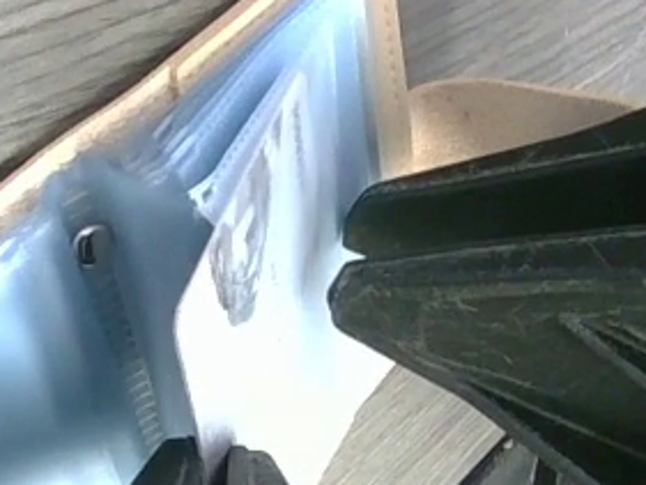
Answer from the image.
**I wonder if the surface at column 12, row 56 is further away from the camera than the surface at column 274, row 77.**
No.

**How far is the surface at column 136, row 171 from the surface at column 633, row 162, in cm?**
Best guess: 8 centimetres.

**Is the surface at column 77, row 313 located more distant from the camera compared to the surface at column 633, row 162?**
No.

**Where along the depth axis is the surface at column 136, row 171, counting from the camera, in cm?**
Around 14 centimetres.

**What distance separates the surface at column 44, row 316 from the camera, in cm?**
Maybe 13 centimetres.

